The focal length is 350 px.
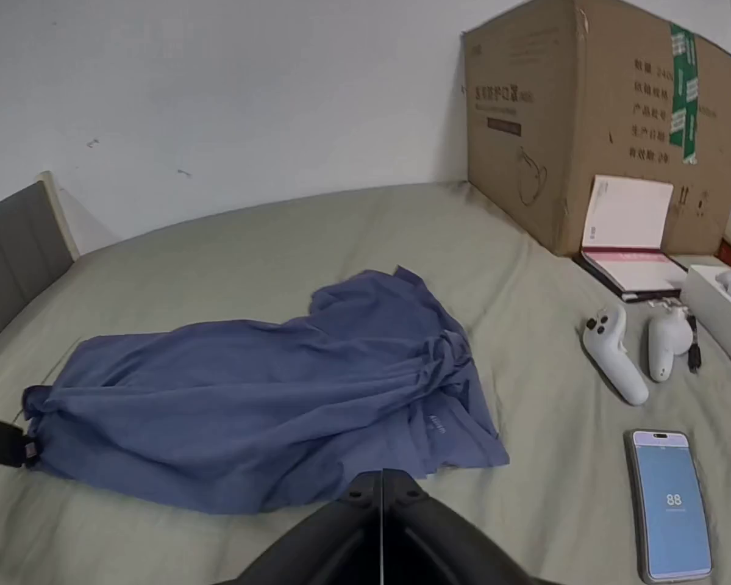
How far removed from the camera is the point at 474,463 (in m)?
0.246

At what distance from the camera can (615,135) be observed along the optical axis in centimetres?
45.4

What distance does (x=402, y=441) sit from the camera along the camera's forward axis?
26.5 cm

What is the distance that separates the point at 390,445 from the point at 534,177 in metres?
0.610

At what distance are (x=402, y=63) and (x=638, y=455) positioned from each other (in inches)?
42.76

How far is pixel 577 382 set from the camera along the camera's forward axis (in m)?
0.317

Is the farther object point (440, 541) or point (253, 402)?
point (253, 402)

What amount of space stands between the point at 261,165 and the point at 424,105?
0.538m

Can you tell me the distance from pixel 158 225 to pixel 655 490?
4.586 ft

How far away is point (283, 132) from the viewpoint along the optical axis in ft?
3.249

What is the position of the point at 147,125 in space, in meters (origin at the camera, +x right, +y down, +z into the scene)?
(-0.708, -0.565, 0.918)

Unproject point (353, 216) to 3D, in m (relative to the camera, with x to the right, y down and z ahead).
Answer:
(-0.030, -0.184, 0.833)

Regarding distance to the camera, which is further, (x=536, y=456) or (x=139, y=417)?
(x=139, y=417)

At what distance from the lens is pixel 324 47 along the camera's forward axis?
867 mm

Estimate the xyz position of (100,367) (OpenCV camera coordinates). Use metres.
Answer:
(-0.409, 0.102, 0.425)

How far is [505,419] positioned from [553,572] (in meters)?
0.149

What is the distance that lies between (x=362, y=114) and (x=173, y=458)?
101.3 cm

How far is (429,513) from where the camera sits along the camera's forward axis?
74 mm

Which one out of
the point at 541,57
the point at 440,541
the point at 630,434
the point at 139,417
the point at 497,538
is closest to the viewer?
the point at 440,541

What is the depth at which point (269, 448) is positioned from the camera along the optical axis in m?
0.260

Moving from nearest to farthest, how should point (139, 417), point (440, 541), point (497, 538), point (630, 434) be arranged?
point (440, 541) < point (497, 538) < point (630, 434) < point (139, 417)

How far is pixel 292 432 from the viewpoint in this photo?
0.270 meters
